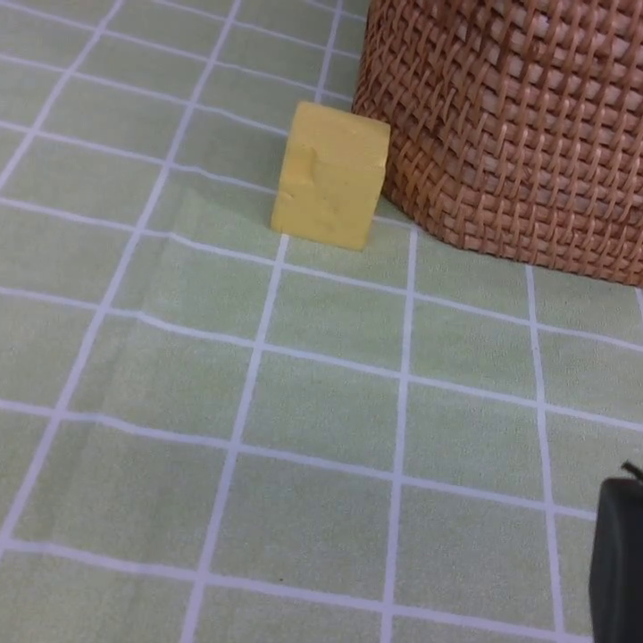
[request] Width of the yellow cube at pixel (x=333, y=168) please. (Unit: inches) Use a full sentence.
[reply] Width-wise, the yellow cube at pixel (x=333, y=168) comes in at 1.3 in.
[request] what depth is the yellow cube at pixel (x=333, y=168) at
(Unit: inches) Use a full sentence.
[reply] The z-distance from the camera to the yellow cube at pixel (x=333, y=168) is 10.5 in.
